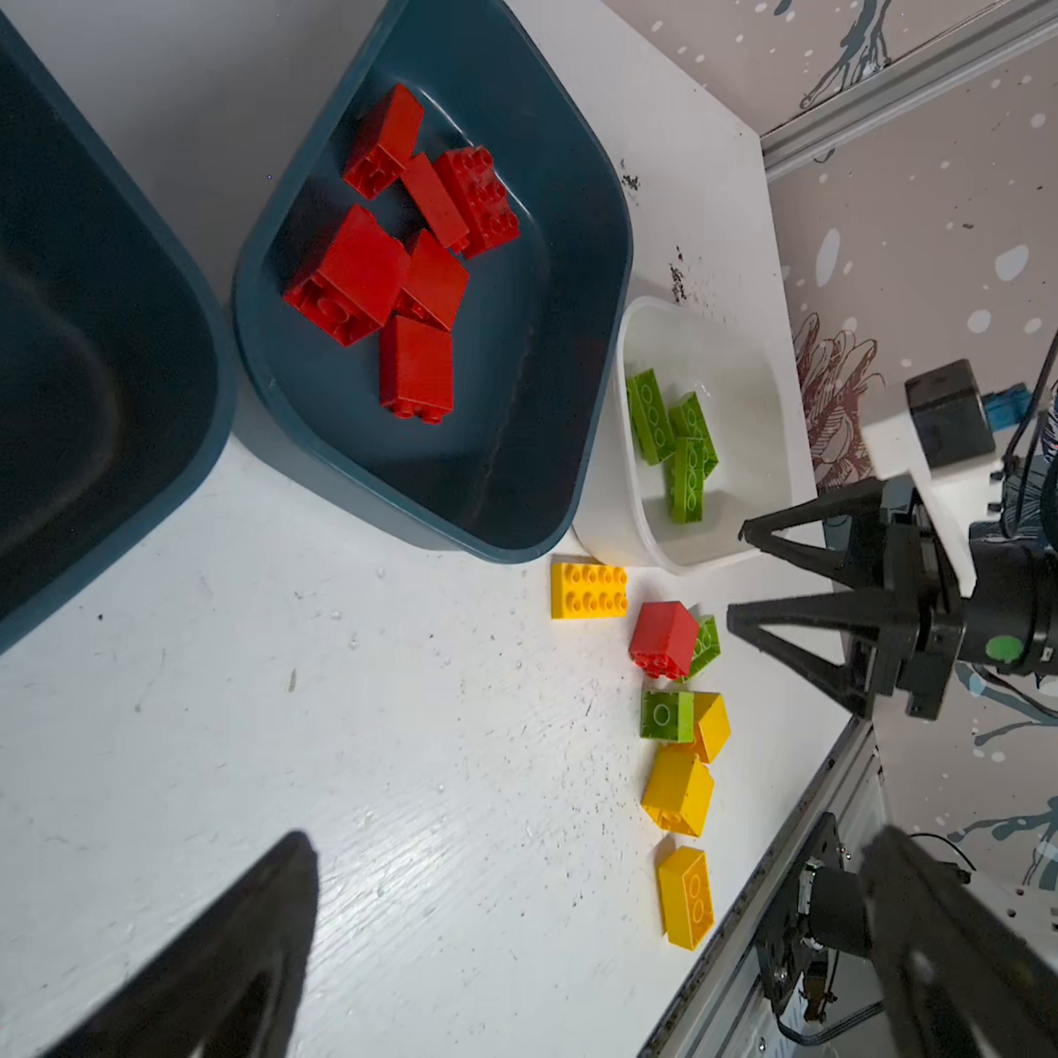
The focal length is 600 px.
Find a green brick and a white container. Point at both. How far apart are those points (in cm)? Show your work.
Green brick: pixel (649, 416), depth: about 45.0 cm
White container: pixel (708, 358), depth: about 50.0 cm
Offset in the image plane: about 7.6 cm
Depth offset = 50.0 - 45.0 = 5.0 cm
Distance = sqrt(offset in the image plane^2 + depth offset^2) = sqrt(7.6^2 + 5.0^2) = 9.1 cm
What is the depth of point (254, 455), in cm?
23.7
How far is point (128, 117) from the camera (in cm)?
21.9
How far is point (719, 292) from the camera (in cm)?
60.3
